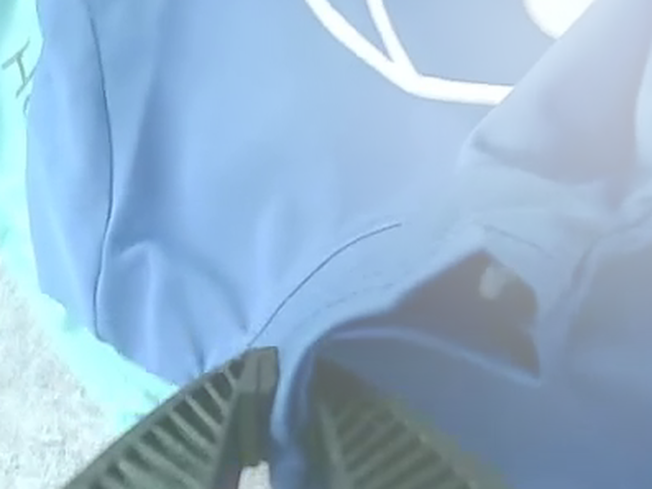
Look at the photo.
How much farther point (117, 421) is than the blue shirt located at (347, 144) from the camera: 8.5 centimetres.
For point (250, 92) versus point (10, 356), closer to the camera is point (250, 92).
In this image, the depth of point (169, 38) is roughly 20.7 centimetres.
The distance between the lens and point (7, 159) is 28.9 centimetres.
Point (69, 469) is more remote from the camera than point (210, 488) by 18.9 centimetres.
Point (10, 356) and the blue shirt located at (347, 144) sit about 19.2 centimetres from each other.
